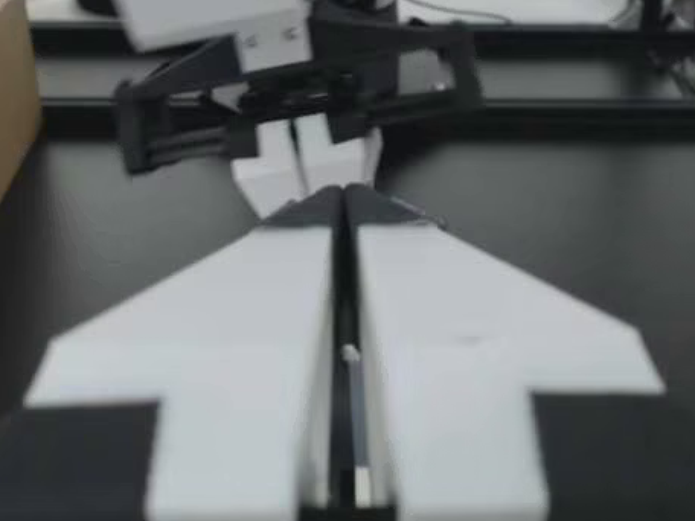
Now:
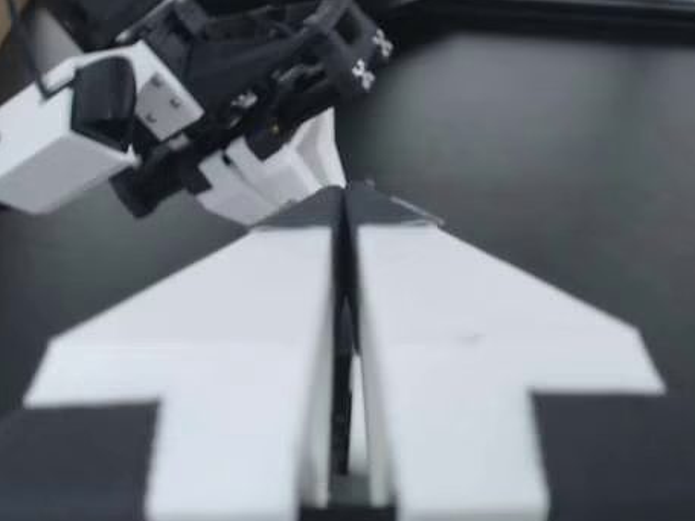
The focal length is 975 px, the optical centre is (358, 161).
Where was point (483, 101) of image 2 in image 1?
[476, 205]
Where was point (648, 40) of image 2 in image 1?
[630, 137]
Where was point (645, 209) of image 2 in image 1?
[636, 300]
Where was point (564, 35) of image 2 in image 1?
[550, 137]
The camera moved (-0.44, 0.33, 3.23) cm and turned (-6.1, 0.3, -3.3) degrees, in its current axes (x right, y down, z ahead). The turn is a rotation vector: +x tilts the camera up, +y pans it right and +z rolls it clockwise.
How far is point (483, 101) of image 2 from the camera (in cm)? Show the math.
In image 1: (476, 205)
Lens distortion: small
With the camera's turn undone = (476, 205) rotated by (6.1, -0.3, 3.3) degrees = (471, 108)
Parallax in x = 471 − 483 = -12 px
Pixels from centre = 471 − 358 = 113 px
Depth = (focal length × move right − pixels from centre × move ahead) ÷ parallax = (975 × (-0.44) − 113 × 3.23) ÷ (-12) = (-429 − 364.99) ÷ (-12) = -793.99 ÷ (-12) = 66.2 cm
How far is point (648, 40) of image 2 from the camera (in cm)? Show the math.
In image 1: (630, 137)
Lens distortion: small
With the camera's turn undone = (630, 137) rotated by (6.1, -0.3, 3.3) degrees = (630, 48)
Parallax in x = 630 − 648 = -18 px
Pixels from centre = 630 − 358 = 272 px
Depth = (focal length × move right − pixels from centre × move ahead) ÷ parallax = (975 × (-0.44) − 272 × 3.23) ÷ (-18) = (-429 − 878.56) ÷ (-18) = -1307.56 ÷ (-18) = 72.6 cm
